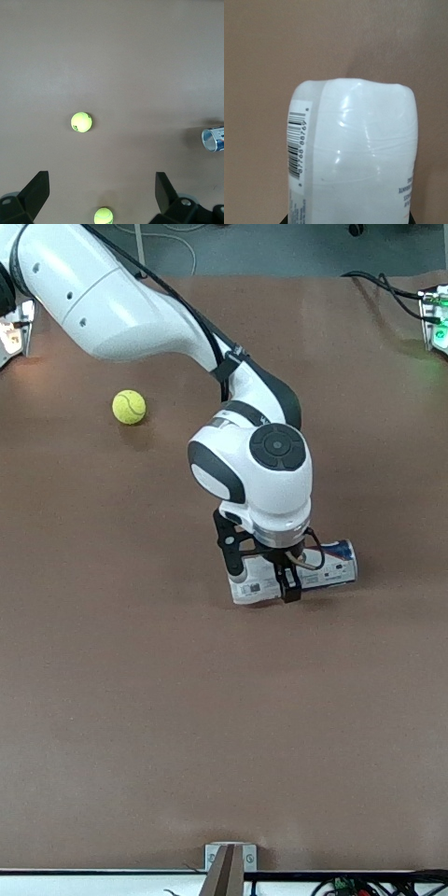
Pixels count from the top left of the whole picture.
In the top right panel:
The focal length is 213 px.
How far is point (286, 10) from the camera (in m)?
0.187
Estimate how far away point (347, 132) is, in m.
0.103
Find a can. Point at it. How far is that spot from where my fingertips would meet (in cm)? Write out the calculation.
Where the fingertips would meet: pixel (350, 210), depth ≈ 16.4 cm
Can: pixel (352, 170), depth ≈ 10.2 cm
Ahead = object depth − fingertip depth = 10.2 − 16.4 = -6.2 cm
Right of the fingertips ≈ 0.5 cm
Down from the fingertips ≈ -4.2 cm
Distance = √(ahead² + right² + down²) = √((-6.2)² + 0.5² + (-4.2)²) = 7.5 cm
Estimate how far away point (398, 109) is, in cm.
11.2
